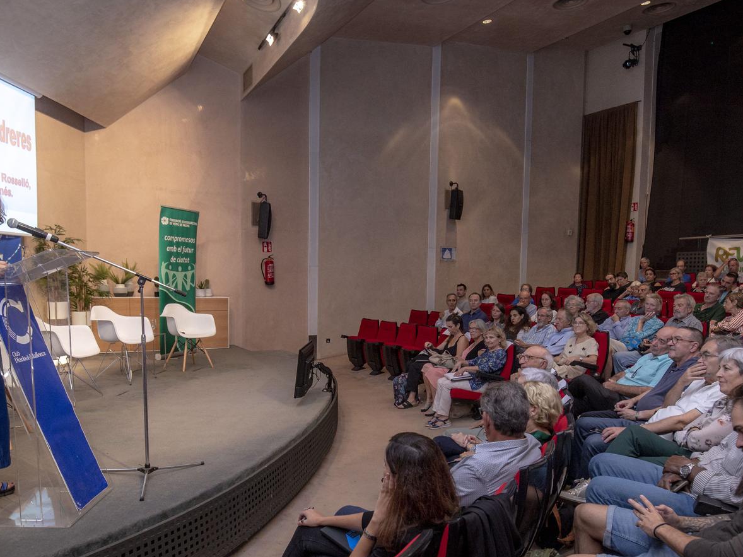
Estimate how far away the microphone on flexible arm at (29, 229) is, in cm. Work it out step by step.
Endpoints: (6, 220), (59, 241)
Physical size ≈ 22.1 cm
Size in the image = √((59 − 6)² + (241 − 220)²) = 57 px
Focal length ≈ 600 px
Depth = focal length × physical size / size in the image = 600 × 22.1 / 57 = 232.6 cm
